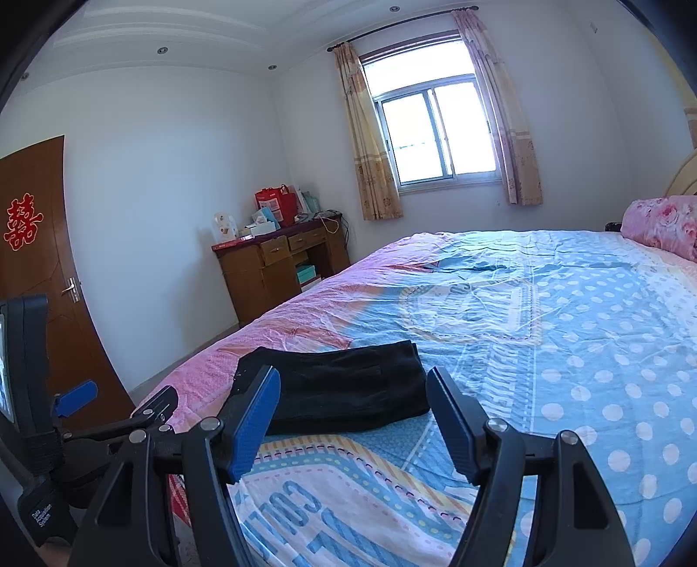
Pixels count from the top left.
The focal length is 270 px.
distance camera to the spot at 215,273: 2.10 metres
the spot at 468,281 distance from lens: 0.68 metres
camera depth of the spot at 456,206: 2.13 metres
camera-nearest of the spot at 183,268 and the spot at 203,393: the spot at 203,393
